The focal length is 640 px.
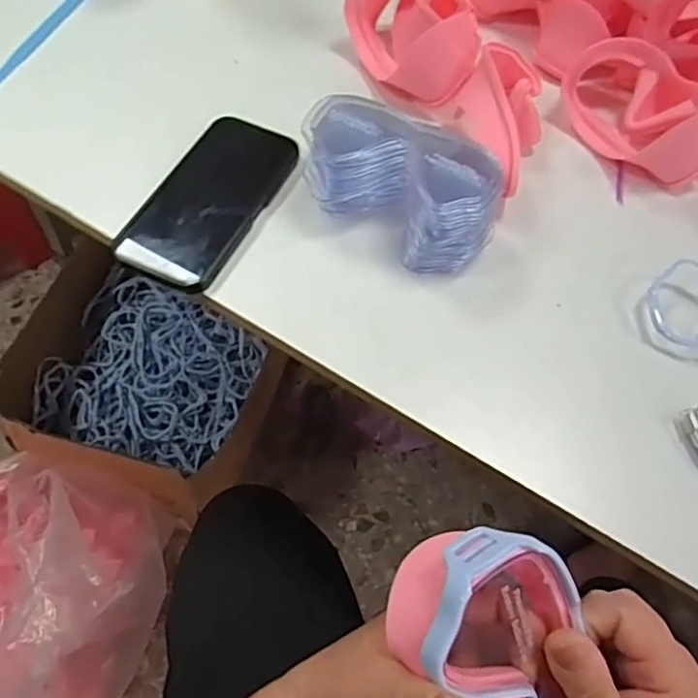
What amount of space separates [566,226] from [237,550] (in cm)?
43.7

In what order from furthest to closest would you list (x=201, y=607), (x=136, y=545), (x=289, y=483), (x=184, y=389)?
1. (x=289, y=483)
2. (x=184, y=389)
3. (x=136, y=545)
4. (x=201, y=607)

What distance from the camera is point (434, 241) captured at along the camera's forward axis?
18.11 inches

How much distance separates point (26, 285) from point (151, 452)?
600 mm

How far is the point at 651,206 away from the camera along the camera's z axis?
0.544m

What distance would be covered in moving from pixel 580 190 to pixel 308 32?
1.004 ft

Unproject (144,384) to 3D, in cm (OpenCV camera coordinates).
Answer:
(-34.7, 6.0, 109.5)

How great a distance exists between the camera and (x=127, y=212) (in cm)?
48.7

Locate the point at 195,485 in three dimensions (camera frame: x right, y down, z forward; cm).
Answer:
(-22.0, 19.5, 92.2)

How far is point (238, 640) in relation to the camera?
0.617 metres

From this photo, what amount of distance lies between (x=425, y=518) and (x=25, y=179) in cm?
90.3

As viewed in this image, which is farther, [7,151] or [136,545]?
[136,545]

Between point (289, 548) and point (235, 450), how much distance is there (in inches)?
12.71

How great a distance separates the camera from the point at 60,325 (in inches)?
42.82

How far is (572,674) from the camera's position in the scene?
28.3 centimetres

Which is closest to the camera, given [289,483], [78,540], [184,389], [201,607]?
[201,607]

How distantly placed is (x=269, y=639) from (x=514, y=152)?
496mm

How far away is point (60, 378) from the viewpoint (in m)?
1.090

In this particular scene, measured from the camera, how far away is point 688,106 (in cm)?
52.8

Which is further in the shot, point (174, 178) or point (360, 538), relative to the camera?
point (360, 538)

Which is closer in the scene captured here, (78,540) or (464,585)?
(464,585)

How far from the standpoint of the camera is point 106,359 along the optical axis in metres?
1.106

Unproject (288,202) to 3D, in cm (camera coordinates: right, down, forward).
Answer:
(-4.8, -11.6, 50.9)
